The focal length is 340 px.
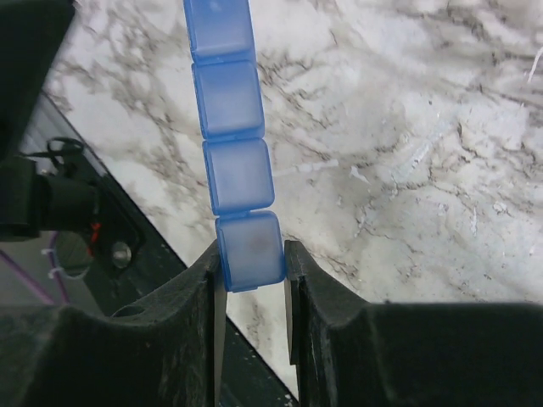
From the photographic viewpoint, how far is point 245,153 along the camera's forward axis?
128mm

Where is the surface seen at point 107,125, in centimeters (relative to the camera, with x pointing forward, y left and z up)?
(41.2, 20.6, 9.8)

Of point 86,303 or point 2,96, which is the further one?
point 86,303

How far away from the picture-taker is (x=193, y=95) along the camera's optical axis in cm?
34.8

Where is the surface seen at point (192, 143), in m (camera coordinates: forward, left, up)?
(0.345, 0.084, 0.063)

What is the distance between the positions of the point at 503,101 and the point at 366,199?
0.362 feet

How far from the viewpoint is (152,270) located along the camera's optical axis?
1.186 feet

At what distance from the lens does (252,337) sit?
299 mm

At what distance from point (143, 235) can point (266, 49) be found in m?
0.23

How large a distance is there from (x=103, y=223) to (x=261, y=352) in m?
0.24

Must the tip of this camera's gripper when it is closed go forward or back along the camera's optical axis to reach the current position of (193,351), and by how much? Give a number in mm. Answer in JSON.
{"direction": "back", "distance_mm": 80}

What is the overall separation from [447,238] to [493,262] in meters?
0.03

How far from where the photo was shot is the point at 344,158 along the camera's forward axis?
0.881ft

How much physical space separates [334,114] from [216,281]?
0.21 m

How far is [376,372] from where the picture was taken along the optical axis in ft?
0.12

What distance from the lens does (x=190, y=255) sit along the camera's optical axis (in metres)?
0.34

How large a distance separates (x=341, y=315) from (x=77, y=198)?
0.39 m

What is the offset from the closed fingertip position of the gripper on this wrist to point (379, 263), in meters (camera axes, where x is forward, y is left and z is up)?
(0.102, -0.087, -0.026)

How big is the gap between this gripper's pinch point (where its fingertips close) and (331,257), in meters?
0.13

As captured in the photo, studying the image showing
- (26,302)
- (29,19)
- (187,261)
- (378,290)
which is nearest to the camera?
(29,19)

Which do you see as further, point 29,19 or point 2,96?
point 2,96

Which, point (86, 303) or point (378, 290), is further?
point (86, 303)

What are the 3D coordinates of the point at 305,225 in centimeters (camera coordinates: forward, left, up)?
(28.0, -2.7, -1.7)

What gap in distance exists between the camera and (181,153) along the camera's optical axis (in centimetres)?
35.1

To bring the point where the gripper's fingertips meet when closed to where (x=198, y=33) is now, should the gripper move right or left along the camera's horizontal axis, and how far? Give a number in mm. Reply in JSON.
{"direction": "left", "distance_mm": 20}

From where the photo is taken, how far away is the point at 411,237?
0.24 meters

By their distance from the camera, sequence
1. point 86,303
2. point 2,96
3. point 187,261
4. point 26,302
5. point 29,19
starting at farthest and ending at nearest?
1. point 26,302
2. point 86,303
3. point 187,261
4. point 2,96
5. point 29,19
